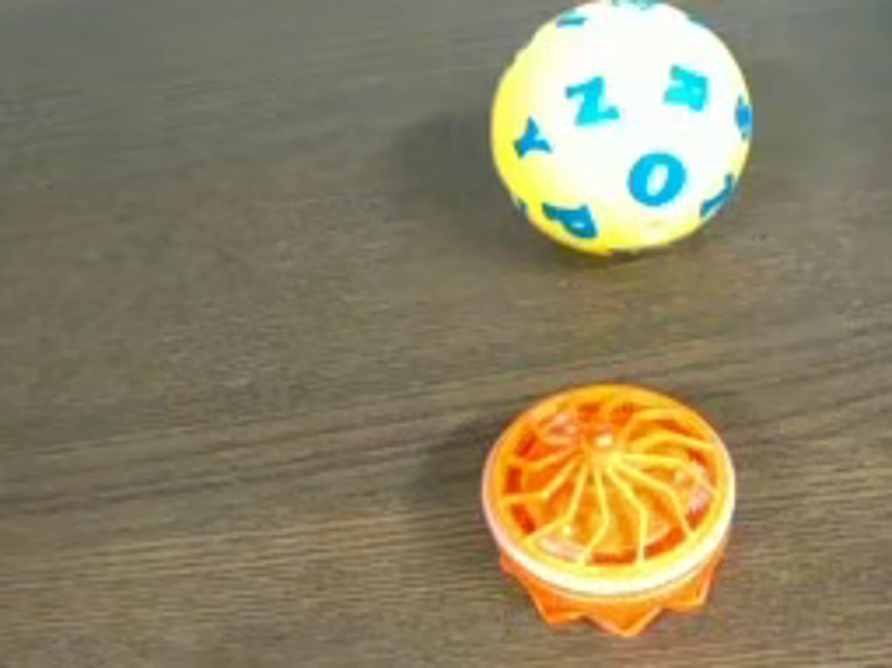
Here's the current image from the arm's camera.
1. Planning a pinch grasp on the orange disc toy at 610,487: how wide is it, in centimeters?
5.0
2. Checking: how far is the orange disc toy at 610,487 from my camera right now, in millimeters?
230
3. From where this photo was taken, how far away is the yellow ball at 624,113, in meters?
0.266
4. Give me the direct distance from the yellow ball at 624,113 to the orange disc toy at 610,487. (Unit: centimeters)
9.2
